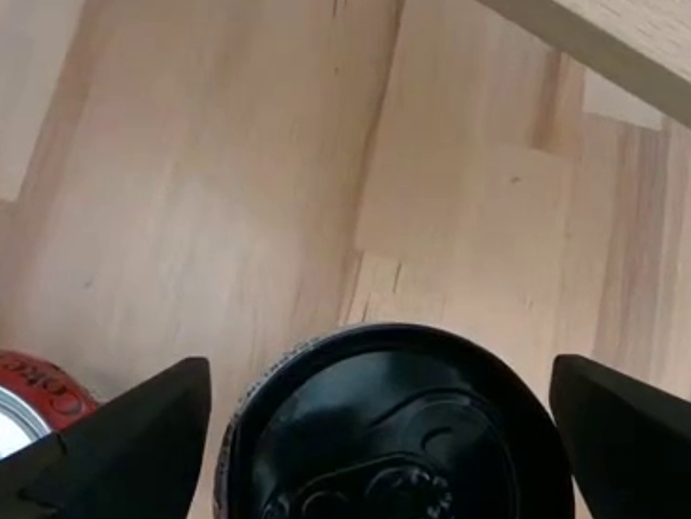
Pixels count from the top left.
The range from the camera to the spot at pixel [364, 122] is 275 mm.
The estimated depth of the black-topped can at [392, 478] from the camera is 94 mm.
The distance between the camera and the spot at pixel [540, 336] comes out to 266 mm.
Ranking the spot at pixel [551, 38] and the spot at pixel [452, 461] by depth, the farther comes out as the spot at pixel [551, 38].
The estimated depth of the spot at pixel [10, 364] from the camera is 130 mm.
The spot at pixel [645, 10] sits 134 mm from the camera.
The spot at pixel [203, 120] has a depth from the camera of 263 mm.
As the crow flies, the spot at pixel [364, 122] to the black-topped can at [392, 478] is 204 mm.
